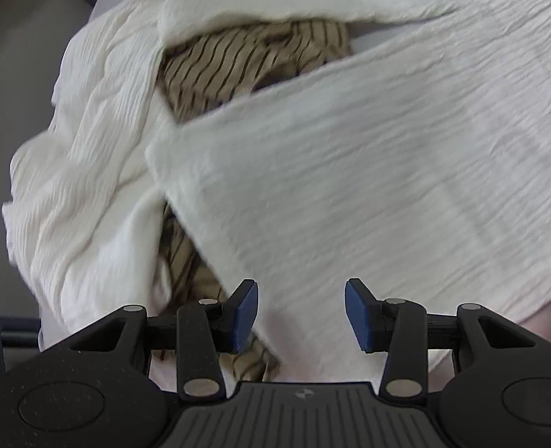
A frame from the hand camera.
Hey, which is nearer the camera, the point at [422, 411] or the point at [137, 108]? For the point at [422, 411] versus the point at [137, 108], closer to the camera is the point at [422, 411].
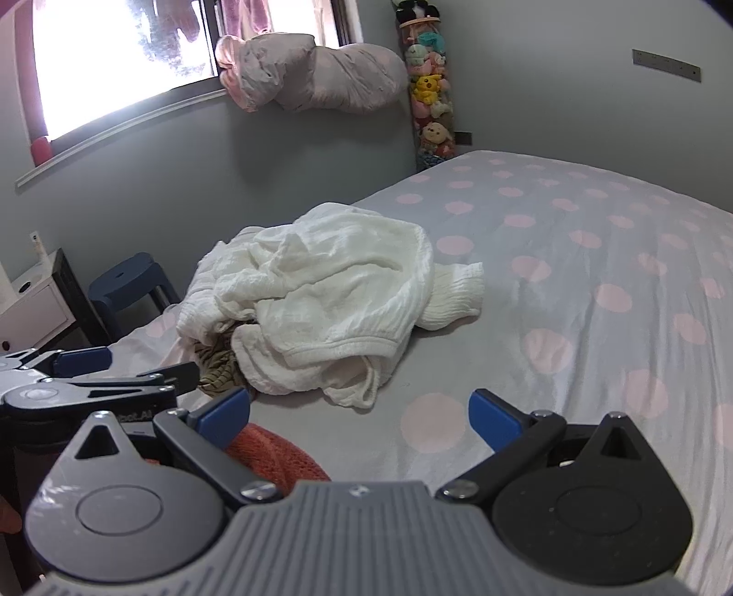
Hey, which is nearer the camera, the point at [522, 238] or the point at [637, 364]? For the point at [522, 238] versus the point at [637, 364], closer to the camera is the point at [637, 364].
